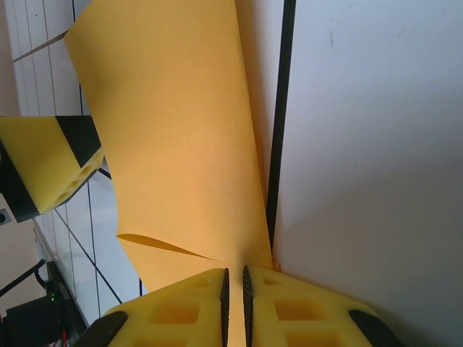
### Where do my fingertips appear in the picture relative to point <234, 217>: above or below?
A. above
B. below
B

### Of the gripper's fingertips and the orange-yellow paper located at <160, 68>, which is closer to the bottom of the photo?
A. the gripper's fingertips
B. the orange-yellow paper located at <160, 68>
A

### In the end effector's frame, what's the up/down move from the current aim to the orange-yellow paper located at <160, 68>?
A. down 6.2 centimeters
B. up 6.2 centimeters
B

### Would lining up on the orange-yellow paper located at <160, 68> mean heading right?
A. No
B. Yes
A

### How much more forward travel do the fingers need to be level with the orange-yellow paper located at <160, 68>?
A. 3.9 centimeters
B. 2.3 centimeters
A

